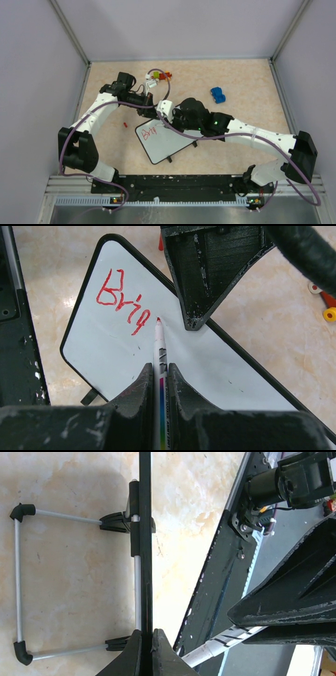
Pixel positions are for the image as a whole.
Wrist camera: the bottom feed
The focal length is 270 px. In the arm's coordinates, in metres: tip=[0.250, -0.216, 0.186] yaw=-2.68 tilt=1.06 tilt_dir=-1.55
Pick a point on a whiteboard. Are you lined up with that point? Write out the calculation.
Whiteboard: at (146, 544)
Going straight down, the gripper lands at: (48, 623)
Offset right in the picture: about -0.014 m (as if seen from straight overhead; perspective puts the point's pixel right of the landing spot)
Offset up in the picture: about 0.045 m
Picture right, in the arm's axes = (cos(yaw), sin(yaw)) = (cos(-2.68), sin(-2.68)) = (-0.895, -0.445)
Picture up, in the arm's axes = (-sin(yaw), cos(yaw)) = (0.445, -0.895)
Move = offset right * picture right + offset up * picture up = -0.014 * (-0.895, -0.445) + 0.045 * (0.445, -0.895) = (0.033, -0.034) m
New position = tip + move = (0.250, -0.216) + (0.033, -0.034) = (0.283, -0.250) m
Distance to move = sqrt(0.033^2 + (-0.034)^2) = 0.047 m
Lined up (within 0.02 m)? 0.047 >= 0.02, so no
